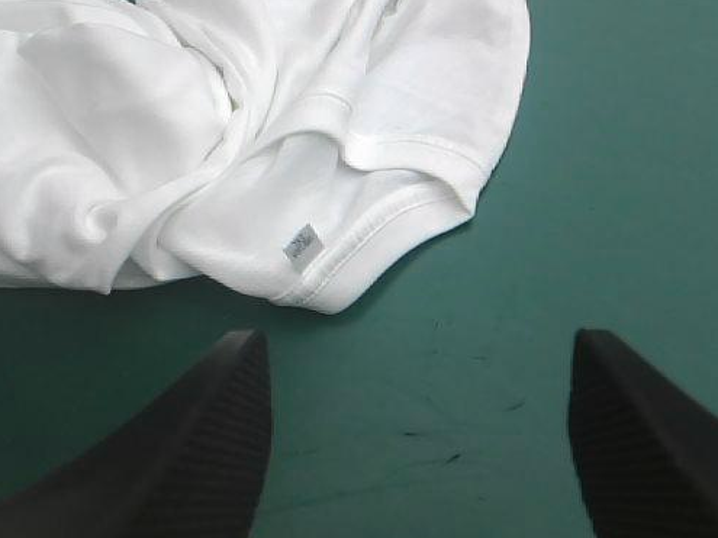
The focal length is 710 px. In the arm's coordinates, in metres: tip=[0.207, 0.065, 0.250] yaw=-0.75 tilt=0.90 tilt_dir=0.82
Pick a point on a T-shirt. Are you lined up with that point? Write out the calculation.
T-shirt: at (237, 96)
Spot straight below the gripper: (403, 516)
Offset right in the picture ≈ -0.088 m
Offset up in the picture ≈ 0.193 m
Picture right, in the arm's axes = (cos(yaw), sin(yaw)) = (cos(-0.75), sin(-0.75)) = (0.732, -0.682)
Picture up, in the arm's axes = (-sin(yaw), cos(yaw)) = (0.682, 0.732)
Move = offset right × picture right + offset up × picture up = -0.088 × (0.732, -0.682) + 0.193 × (0.682, 0.732) = (0.067, 0.201) m
Goal = tip + move = (0.207, 0.065) + (0.067, 0.201) = (0.274, 0.266) m
Length of the move = √(0.067² + 0.201²) = 0.212 m
Lined up (within 0.02 m)? 0.212 ≥ 0.02, so no
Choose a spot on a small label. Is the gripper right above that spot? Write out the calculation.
Small label: at (300, 245)
Spot straight below the gripper: (403, 516)
Offset right in the picture ≈ -0.049 m
Offset up in the picture ≈ 0.108 m
Picture right, in the arm's axes = (cos(yaw), sin(yaw)) = (cos(-0.75), sin(-0.75)) = (0.732, -0.682)
Picture up, in the arm's axes = (-sin(yaw), cos(yaw)) = (0.682, 0.732)
Move = offset right × picture right + offset up × picture up = -0.049 × (0.732, -0.682) + 0.108 × (0.682, 0.732) = (0.038, 0.112) m
Goal = tip + move = (0.207, 0.065) + (0.038, 0.112) = (0.245, 0.177) m
Length of the move = √(0.038² + 0.112²) = 0.118 m
Lined up (within 0.02 m)? 0.118 ≥ 0.02, so no
